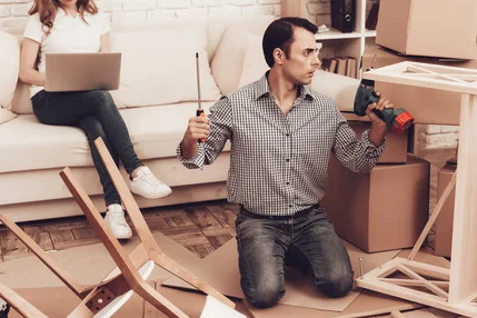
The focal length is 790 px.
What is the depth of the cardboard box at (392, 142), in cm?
294.7
